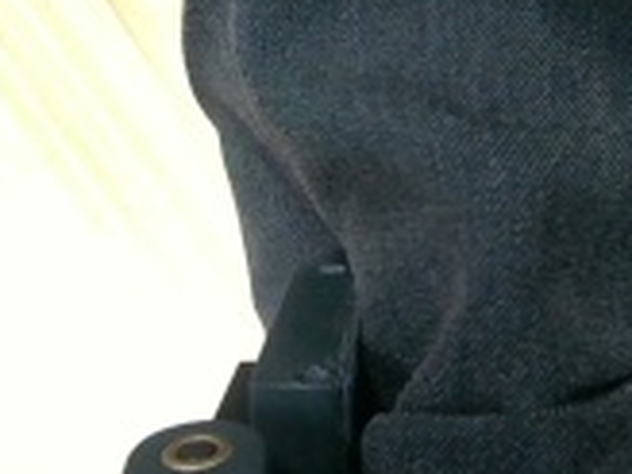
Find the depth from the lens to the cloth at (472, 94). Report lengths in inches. Around 2.9 inches.
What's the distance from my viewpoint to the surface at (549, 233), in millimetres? Maybe 72 millimetres.
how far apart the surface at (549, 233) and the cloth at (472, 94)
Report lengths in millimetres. Around 14 millimetres.
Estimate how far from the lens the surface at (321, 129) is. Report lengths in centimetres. Roughly 8.0 centimetres.
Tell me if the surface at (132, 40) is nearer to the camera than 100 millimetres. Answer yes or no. No
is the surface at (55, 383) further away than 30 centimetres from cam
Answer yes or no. No
